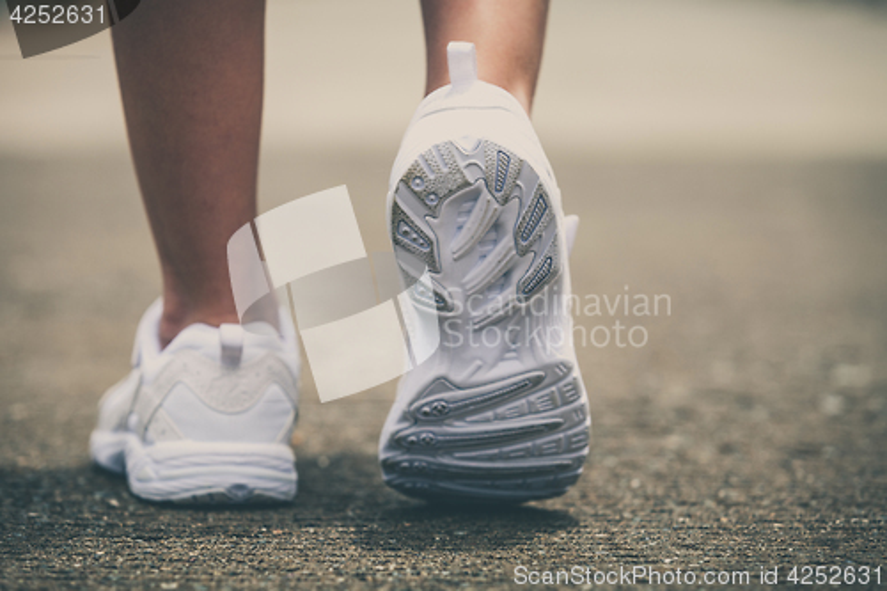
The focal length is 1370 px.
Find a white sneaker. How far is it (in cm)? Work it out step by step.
Position in the image: (483, 302)
Opposite edges: (465, 43), (497, 497)
Size in pixels = sqrt((497 - 465)^2 + (497 - 43)^2) = 455 px
Actual size: about 21.5 cm
Depth = focal length * actual size / size in pixels = 1370 * 21.5 / 455 = 64.7 cm
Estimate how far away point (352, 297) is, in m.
0.707
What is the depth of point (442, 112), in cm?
63.3
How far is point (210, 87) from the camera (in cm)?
70.0
